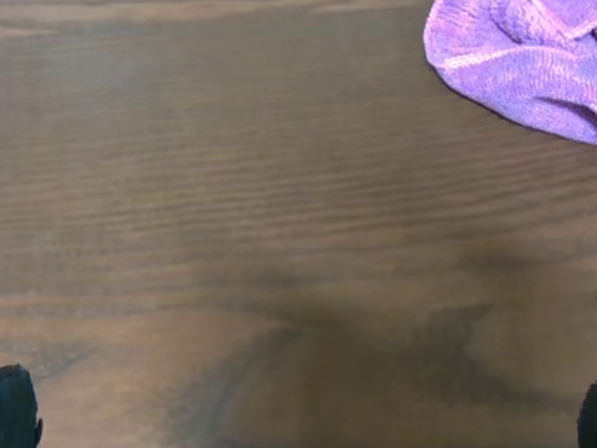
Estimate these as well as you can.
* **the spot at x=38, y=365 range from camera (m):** 0.213
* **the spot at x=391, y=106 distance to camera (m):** 0.277
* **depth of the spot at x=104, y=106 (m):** 0.277
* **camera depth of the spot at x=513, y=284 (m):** 0.230
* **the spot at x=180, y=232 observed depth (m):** 0.242
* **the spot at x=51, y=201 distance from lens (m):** 0.250
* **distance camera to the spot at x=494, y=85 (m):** 0.258
